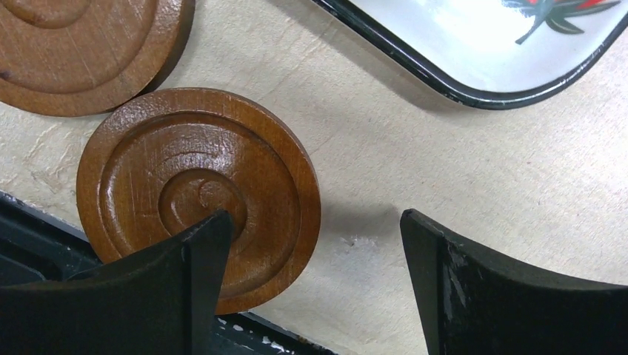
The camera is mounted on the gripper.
Operator: Advance the TCP 0.04 m along its approach direction: would it remain short of the round dark-brown grooved wooden coaster located at [190, 153]?
A: No B: Yes
Robot: A
Operator: Looking at the image, does the strawberry-print tray located at [498, 52] sit to the right of the end effector?
A: No B: Yes
Robot: B
Operator: After a 0.09 m push forward along its pointing axis, is the end effector still shy of the strawberry-print tray located at [498, 52]?
A: Yes B: No
Robot: B
Operator: Sideways move to line up with the round dark-brown grooved wooden coaster located at [190, 153], please.
A: right: 0.054 m B: left: 0.054 m
Robot: B
